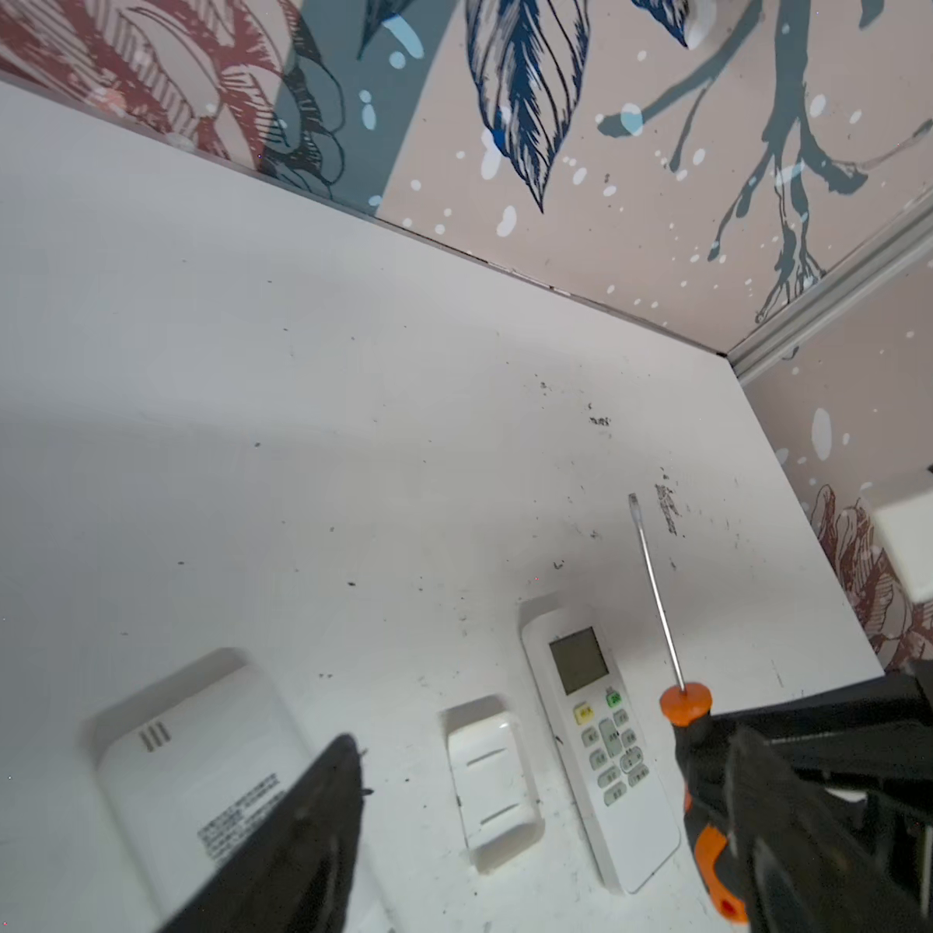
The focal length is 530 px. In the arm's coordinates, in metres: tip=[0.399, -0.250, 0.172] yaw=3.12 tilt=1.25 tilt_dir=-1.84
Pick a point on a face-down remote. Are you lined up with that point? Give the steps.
Face-down remote: pixel (185, 760)
Where the gripper would land if lowered straight down: (274, 851)
Error right in the picture ≈ -0.039 m
Error up in the picture ≈ 0.019 m
Picture right, in the arm's axes = (cos(yaw), sin(yaw)) = (cos(3.12), sin(3.12)) = (-1.000, 0.022)
Picture up, in the arm's axes = (-sin(yaw), cos(yaw)) = (-0.022, -1.000)
Move = error right × picture right + error up × picture up = -0.039 × (-1.000, 0.022) + 0.019 × (-0.022, -1.000) = (0.039, -0.020) m
Target = tip + move = (0.399, -0.250) + (0.039, -0.020) = (0.438, -0.270) m
Length of the move = √(0.039² + (-0.020)²) = 0.044 m
Lined up (within 0.02 m)? 0.044 ≥ 0.02, so no
